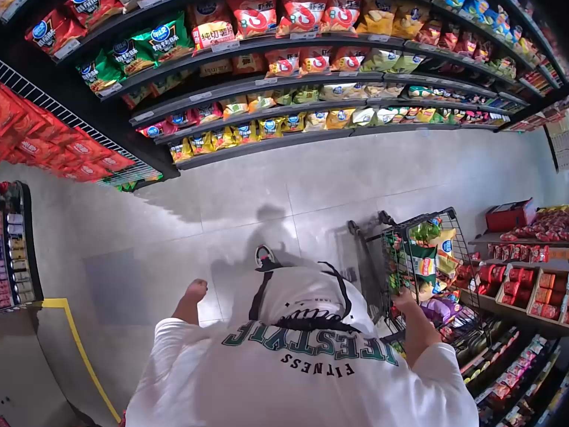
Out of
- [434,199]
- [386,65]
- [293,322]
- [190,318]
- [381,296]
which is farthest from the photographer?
[434,199]

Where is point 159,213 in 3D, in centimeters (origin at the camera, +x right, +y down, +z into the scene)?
(-87.2, -0.9, 142.9)

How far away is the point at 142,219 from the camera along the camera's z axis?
143.1 centimetres

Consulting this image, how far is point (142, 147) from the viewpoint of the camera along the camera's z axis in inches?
38.22

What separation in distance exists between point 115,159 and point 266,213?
37.12 inches

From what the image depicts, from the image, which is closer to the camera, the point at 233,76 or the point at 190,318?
the point at 190,318

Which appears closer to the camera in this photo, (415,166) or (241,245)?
(241,245)

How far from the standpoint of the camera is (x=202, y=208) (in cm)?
144.0

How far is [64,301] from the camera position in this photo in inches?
53.52

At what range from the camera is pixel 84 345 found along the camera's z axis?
1.284 meters

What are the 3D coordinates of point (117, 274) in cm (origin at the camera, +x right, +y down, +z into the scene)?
(-127.8, 46.2, 137.8)

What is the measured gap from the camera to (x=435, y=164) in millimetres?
1696

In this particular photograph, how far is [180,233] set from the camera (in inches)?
56.78

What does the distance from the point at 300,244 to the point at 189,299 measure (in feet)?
3.079

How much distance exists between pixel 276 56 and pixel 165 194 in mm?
1160

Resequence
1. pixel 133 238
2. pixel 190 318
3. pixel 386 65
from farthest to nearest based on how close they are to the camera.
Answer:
pixel 133 238, pixel 386 65, pixel 190 318

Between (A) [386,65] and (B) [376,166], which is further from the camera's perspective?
(B) [376,166]

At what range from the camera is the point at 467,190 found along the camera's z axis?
71.02 inches

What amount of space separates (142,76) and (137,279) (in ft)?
4.669

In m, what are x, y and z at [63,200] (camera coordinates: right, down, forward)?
(-1.839, -0.146, 1.241)

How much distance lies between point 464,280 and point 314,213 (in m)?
1.355

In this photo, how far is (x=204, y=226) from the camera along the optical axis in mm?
1450

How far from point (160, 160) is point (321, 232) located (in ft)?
3.609
